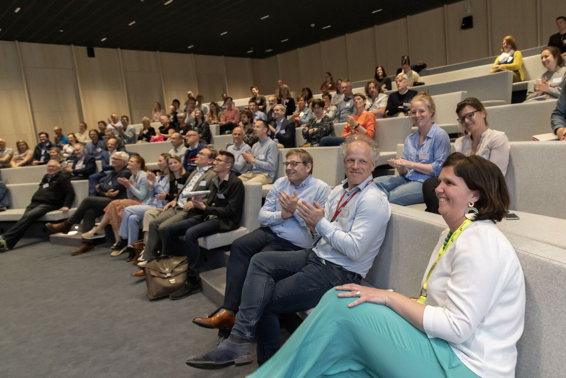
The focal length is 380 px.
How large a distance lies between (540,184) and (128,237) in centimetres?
378

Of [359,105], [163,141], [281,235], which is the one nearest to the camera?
[281,235]

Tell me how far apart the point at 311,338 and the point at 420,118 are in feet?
6.15

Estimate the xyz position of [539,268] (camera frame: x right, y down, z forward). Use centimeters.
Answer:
(74, 23, 109)

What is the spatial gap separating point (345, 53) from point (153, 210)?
10392 millimetres

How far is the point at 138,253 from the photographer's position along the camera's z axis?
156 inches

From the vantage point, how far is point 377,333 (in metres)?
1.17

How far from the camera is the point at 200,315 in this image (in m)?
2.67

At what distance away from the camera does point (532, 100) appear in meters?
3.71

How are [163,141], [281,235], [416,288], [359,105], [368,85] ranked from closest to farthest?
1. [416,288]
2. [281,235]
3. [359,105]
4. [368,85]
5. [163,141]

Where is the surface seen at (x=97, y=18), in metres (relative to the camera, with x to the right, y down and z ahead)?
(-4.16, -3.81, 8.42)

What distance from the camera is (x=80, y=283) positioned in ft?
11.7

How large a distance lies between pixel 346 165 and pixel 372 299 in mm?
852

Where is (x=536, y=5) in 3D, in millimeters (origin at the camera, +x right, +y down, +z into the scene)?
(5935, -4311, 8828)

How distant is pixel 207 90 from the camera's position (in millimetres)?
13797

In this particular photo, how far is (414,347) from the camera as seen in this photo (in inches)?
44.3

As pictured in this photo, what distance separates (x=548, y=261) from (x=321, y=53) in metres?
13.2

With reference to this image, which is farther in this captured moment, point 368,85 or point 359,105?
point 368,85

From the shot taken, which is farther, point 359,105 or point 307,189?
point 359,105

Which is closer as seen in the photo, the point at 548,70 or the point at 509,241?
the point at 509,241

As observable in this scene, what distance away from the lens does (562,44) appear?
5.01 metres

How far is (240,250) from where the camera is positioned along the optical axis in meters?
2.44

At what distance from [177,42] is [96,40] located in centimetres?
230
